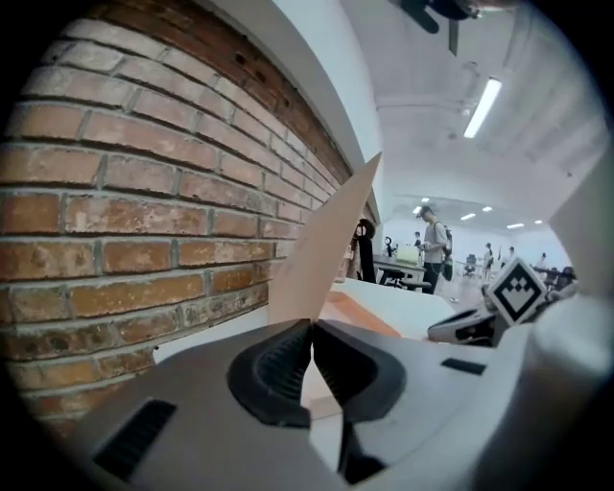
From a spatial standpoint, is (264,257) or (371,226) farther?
(371,226)

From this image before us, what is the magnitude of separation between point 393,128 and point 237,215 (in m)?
3.23

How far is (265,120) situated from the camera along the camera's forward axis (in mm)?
293

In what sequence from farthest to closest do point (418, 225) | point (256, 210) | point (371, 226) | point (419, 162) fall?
1. point (418, 225)
2. point (419, 162)
3. point (371, 226)
4. point (256, 210)

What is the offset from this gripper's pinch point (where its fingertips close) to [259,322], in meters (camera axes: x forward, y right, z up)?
(0.192, -0.123, -0.126)

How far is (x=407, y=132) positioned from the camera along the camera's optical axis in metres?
2.00

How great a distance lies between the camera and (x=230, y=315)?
28.7 centimetres

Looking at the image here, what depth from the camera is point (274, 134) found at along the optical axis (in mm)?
332

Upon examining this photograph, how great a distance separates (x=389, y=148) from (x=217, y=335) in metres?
3.90

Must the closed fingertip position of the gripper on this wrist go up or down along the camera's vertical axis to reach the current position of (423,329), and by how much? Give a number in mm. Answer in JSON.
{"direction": "down", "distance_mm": 185}

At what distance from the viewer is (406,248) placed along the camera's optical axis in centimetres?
190.4

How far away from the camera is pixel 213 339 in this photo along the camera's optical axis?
0.21 metres

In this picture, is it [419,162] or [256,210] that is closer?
[256,210]

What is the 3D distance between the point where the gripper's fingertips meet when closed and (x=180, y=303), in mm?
251

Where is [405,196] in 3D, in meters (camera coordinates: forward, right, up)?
(2.729, 2.116, 1.102)

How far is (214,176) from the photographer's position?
0.23 meters

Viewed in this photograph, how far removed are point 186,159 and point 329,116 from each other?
0.52 m

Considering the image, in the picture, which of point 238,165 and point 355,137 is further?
point 355,137

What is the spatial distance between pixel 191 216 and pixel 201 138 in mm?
143

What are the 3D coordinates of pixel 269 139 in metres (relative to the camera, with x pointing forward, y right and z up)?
(0.319, -0.105, 0.279)

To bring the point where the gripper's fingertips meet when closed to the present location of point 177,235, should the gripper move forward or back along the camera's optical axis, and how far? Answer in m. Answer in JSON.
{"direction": "forward", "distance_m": 0.076}

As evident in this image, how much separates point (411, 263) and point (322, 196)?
187.6 centimetres

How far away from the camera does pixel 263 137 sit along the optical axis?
30.2 cm

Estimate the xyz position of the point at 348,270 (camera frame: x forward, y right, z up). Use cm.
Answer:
(122.6, 34.8, -21.9)

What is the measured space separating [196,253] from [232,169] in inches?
7.13

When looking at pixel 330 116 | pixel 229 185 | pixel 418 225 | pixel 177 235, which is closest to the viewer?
pixel 177 235

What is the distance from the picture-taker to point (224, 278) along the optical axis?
10.73 inches
